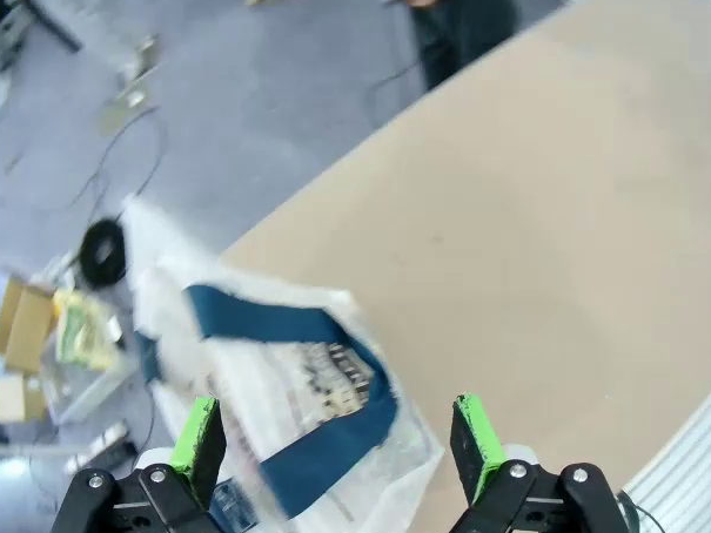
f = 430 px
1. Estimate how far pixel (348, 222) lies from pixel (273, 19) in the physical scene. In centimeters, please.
200.2
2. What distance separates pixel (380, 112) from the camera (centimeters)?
171.0
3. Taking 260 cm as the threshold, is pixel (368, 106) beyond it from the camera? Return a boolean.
false
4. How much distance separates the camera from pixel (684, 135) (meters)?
0.497
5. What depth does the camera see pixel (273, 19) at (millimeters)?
2042
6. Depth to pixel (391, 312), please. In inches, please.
21.0
